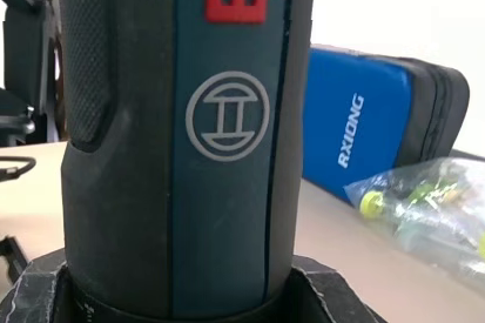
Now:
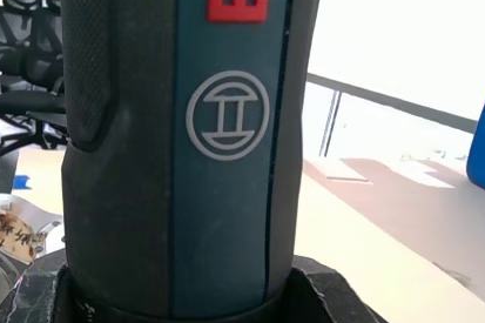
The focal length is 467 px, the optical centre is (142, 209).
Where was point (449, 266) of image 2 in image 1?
hidden
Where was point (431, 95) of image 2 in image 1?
hidden
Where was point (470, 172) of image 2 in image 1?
hidden
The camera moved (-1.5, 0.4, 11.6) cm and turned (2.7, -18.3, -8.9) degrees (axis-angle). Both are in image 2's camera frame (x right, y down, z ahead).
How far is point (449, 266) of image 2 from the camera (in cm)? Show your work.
In image 1: hidden, so can't triangulate
Depth ≈ 42.2 cm
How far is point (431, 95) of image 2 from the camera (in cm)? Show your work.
In image 1: hidden, so can't triangulate
Depth ≈ 104.2 cm
